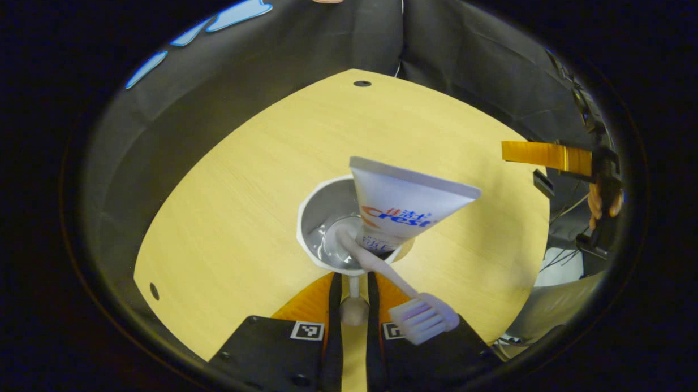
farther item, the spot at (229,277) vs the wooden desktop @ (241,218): The wooden desktop @ (241,218)
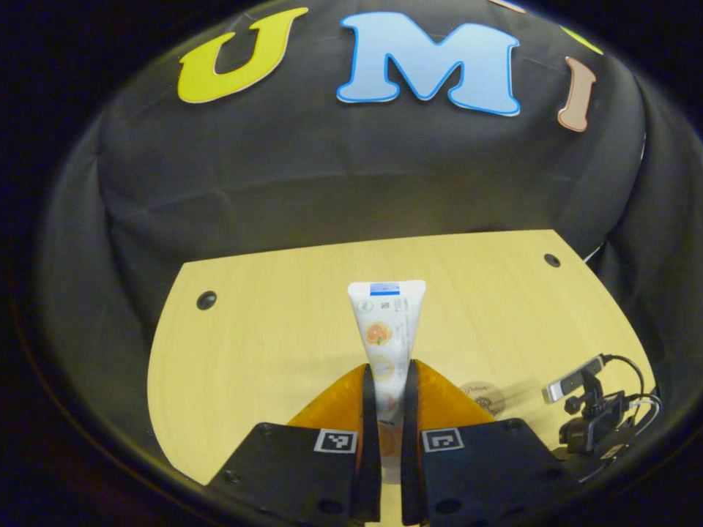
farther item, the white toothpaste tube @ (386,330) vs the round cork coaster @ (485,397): The round cork coaster
